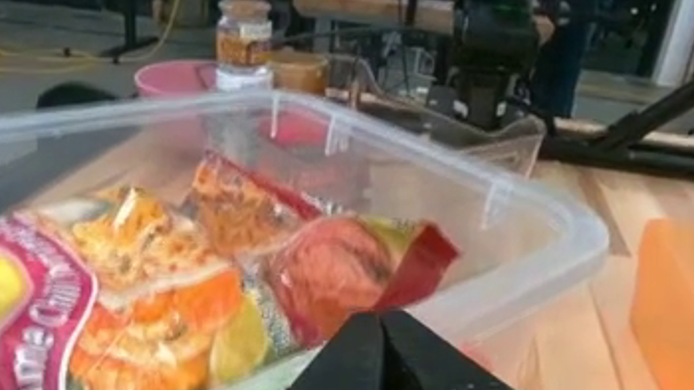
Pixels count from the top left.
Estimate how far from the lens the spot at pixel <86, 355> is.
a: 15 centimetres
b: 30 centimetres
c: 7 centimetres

a

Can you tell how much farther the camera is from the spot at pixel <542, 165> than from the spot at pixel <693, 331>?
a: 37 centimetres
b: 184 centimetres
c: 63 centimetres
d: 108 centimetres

a

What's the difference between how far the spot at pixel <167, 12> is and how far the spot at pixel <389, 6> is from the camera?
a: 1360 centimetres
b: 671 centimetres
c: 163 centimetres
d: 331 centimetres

d

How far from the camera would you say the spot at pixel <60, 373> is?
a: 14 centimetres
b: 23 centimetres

a

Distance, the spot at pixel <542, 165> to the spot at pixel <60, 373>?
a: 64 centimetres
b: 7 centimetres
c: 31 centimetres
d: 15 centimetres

a

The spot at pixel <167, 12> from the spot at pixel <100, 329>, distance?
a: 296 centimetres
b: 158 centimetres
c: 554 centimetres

c

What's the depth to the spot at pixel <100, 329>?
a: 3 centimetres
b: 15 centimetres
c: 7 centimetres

b

